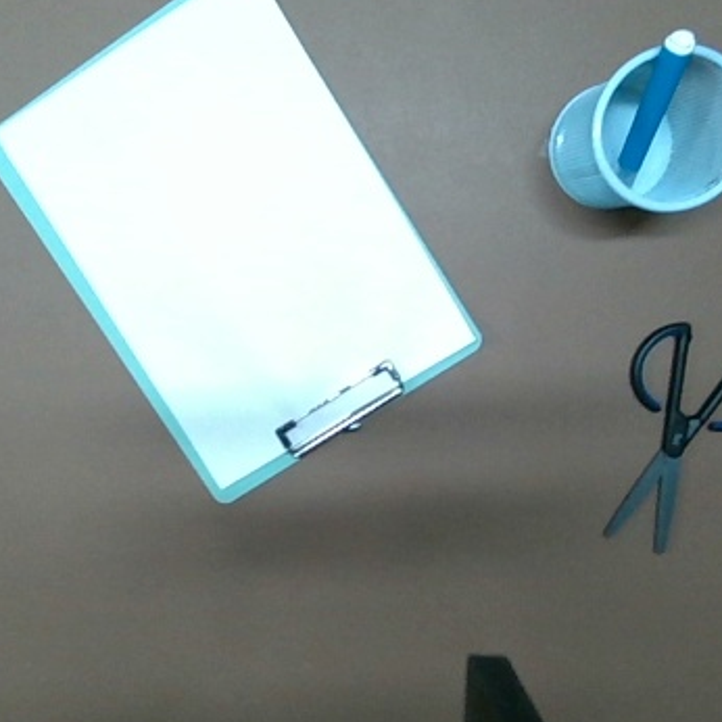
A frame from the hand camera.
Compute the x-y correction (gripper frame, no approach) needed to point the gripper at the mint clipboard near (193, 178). Left 2.0 in and up 6.0 in.
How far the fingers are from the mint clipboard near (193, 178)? Roughly 17.4 in.
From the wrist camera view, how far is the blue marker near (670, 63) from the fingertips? Roughly 16.0 in.
